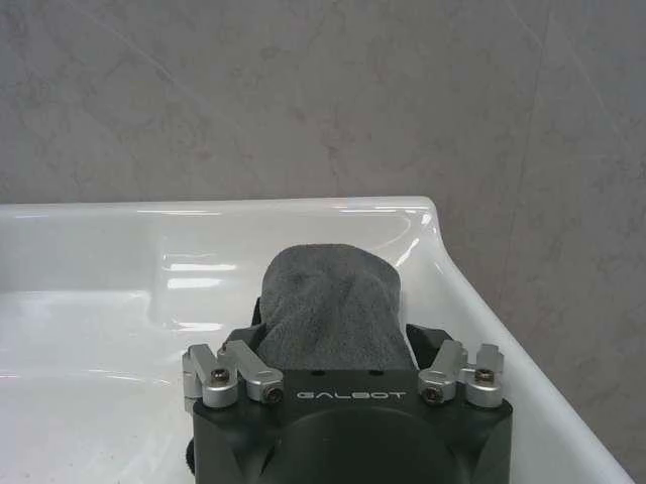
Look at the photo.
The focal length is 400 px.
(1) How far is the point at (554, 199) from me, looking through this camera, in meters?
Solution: 0.332 meters
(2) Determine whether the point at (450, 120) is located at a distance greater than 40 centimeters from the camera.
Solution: no
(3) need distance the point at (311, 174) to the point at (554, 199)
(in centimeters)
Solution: 20.9 centimeters
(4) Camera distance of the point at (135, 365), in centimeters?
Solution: 24.4 centimeters
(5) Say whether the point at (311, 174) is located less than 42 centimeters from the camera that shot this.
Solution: yes
